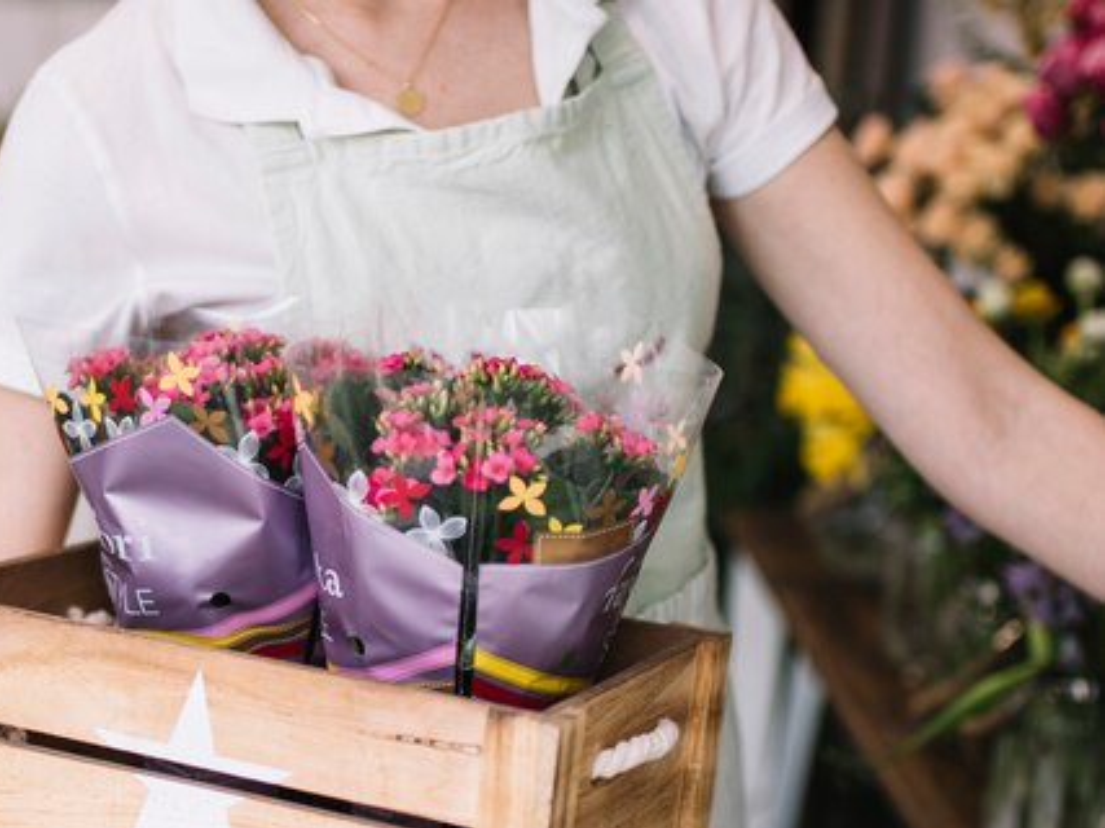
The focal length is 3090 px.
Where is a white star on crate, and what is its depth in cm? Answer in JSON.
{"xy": [185, 793], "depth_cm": 152.1}
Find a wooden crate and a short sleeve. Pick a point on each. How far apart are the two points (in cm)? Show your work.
Wooden crate: at (278, 772), depth: about 149.5 cm
Short sleeve: at (42, 244), depth: about 173.0 cm
Offset across the image: about 30.8 cm
Depth offset = 173.0 - 149.5 = 23.5 cm
Straight-line distance = sqrt(offset across the image^2 + depth offset^2) = sqrt(30.8^2 + 23.5^2) = 38.7 cm
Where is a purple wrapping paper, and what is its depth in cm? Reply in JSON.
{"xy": [423, 601], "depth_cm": 148.4}
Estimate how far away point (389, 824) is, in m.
1.488
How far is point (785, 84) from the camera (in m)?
1.839
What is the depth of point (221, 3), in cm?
175.3
